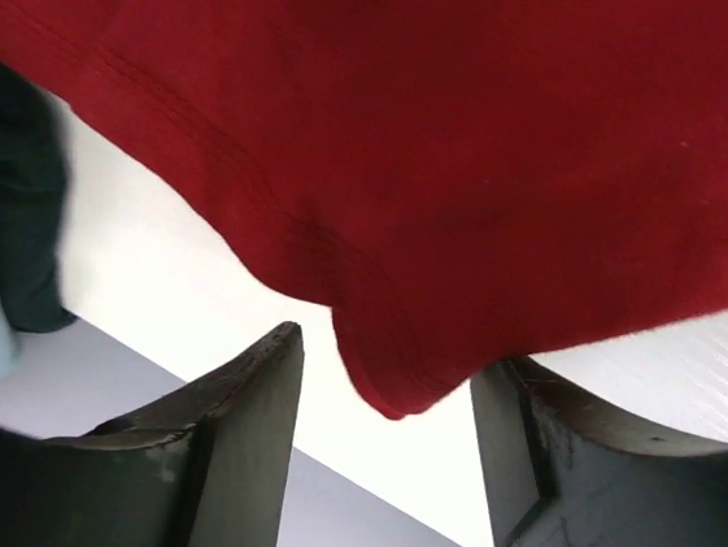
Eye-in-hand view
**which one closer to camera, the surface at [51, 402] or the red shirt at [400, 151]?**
the red shirt at [400, 151]

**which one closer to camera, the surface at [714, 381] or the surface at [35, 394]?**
the surface at [714, 381]

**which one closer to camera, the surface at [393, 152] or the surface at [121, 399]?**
the surface at [393, 152]

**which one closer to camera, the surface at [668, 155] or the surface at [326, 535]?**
the surface at [668, 155]

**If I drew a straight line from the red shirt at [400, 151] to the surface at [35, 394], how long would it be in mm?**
323 millimetres

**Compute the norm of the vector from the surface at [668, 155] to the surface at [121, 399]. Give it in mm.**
351 millimetres

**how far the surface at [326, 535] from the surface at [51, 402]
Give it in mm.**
203 millimetres

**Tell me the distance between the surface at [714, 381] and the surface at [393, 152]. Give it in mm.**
100 millimetres

